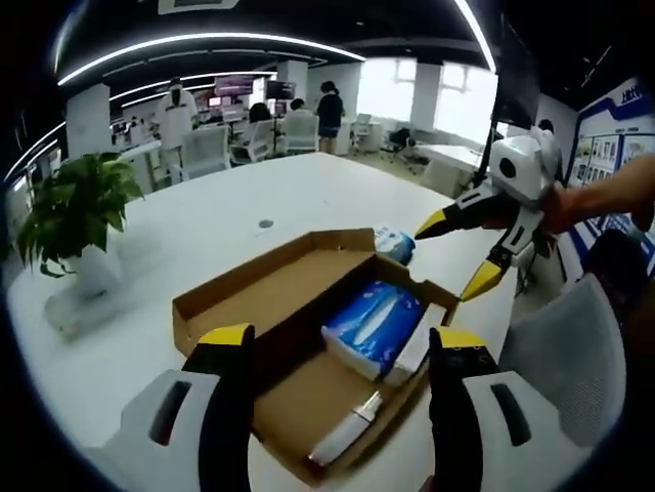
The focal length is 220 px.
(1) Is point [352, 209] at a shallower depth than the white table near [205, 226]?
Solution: No.
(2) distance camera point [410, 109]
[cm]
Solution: Roughly 424.7 centimetres.
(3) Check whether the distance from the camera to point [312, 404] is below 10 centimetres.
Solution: No.
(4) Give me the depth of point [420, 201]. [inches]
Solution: Roughly 29.9 inches.
